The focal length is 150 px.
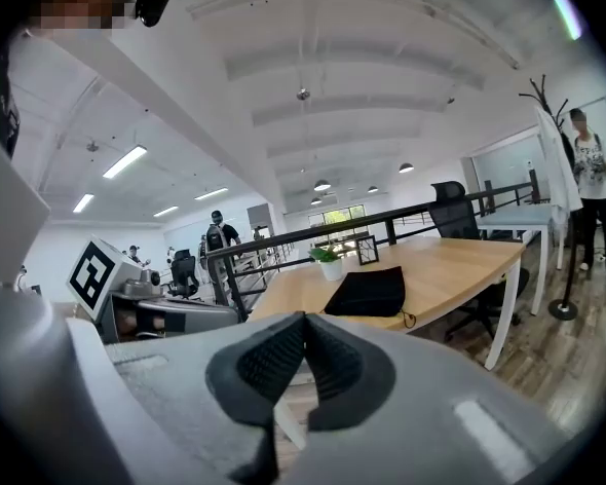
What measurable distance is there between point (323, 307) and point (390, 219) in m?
1.057

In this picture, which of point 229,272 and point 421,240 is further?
point 229,272

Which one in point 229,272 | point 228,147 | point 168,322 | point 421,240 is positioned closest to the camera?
point 168,322

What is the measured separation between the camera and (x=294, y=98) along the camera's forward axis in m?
2.460

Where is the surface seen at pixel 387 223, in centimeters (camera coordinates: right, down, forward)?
(71.3, -15.6, 120.5)

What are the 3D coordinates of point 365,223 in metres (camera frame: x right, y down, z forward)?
(0.499, -0.150, 1.188)

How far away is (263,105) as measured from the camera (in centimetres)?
247.5

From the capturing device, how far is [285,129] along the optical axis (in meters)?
3.326

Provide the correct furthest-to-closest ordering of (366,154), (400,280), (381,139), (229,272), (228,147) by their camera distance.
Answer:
(366,154) → (381,139) → (228,147) → (229,272) → (400,280)

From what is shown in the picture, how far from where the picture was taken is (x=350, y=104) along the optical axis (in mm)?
2811

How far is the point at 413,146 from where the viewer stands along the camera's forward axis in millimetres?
4424

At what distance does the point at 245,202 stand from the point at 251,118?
3085mm

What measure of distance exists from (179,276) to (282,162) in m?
4.223

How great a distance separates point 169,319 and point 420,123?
6.371 m

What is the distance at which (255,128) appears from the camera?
9.934ft

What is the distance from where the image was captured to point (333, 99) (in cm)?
263.1

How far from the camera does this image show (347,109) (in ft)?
9.551

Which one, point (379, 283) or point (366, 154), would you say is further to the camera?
point (366, 154)

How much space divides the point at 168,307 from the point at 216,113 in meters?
2.206

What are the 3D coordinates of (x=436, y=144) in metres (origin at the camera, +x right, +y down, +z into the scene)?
(4.314, -3.117, 3.535)

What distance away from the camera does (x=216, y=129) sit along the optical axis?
1.381m

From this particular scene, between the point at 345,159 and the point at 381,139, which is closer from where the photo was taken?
the point at 381,139

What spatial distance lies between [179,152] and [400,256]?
420.1 cm
